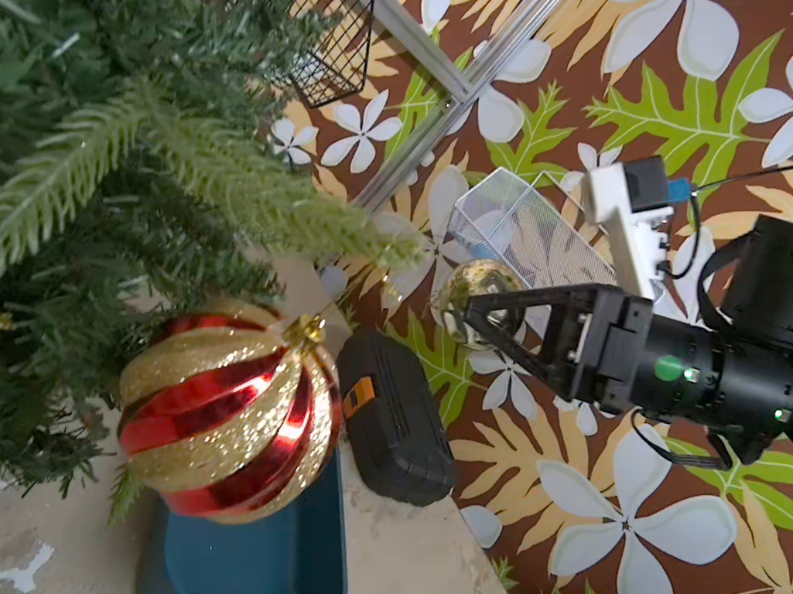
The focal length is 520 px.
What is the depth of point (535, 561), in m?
0.817
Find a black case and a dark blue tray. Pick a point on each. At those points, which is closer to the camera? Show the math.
Black case: pixel (395, 430), depth ≈ 67.9 cm
Dark blue tray: pixel (271, 565), depth ≈ 49.4 cm
Depths: 49.4 < 67.9
Answer: dark blue tray
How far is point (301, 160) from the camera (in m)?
0.794
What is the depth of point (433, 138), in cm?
89.3
